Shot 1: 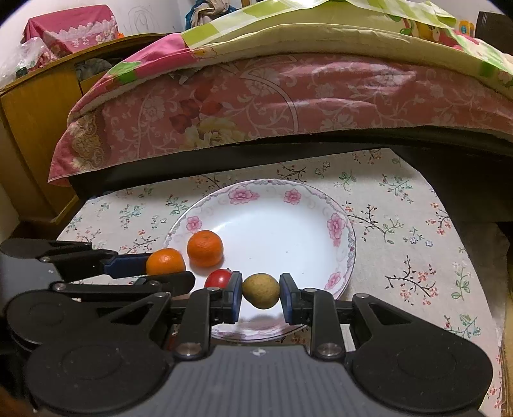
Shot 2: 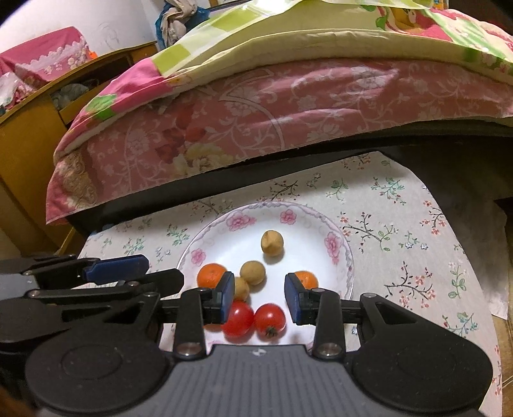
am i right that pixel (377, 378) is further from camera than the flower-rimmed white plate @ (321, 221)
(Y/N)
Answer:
N.
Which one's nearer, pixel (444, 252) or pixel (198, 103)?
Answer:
Pixel (444, 252) is closest.
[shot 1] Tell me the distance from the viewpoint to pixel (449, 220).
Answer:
Roughly 22.3 centimeters.
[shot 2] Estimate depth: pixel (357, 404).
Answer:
Depth: 3.5 centimeters.
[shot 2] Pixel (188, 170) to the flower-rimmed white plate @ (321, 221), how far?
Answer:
That's roughly 19.9 centimeters.
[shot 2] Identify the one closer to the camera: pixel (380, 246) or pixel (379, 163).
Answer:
I'd say pixel (380, 246).
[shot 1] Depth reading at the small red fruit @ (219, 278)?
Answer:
Somewhere near 19.1 centimeters.
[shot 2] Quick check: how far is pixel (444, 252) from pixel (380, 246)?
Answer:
I'd say 8.0 centimeters.
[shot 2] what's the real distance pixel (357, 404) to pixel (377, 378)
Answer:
About 0.9 centimeters, straight-line.
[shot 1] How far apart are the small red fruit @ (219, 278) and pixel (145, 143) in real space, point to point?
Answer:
roughly 27.0 centimeters
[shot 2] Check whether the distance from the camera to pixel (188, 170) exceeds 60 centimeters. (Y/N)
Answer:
N.
